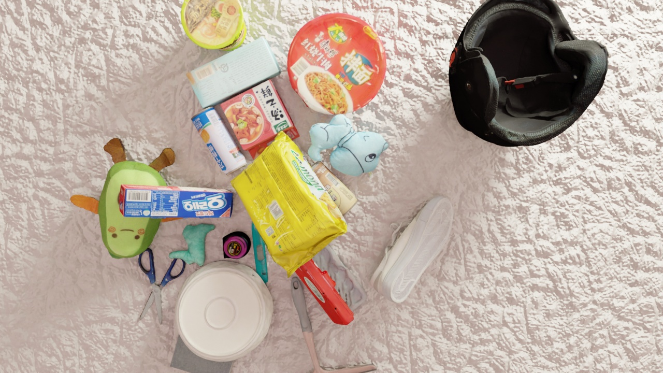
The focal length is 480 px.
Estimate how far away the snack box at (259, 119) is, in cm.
96.1
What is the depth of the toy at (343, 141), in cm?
95.4
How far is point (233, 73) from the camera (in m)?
0.920
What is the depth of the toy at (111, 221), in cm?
95.5
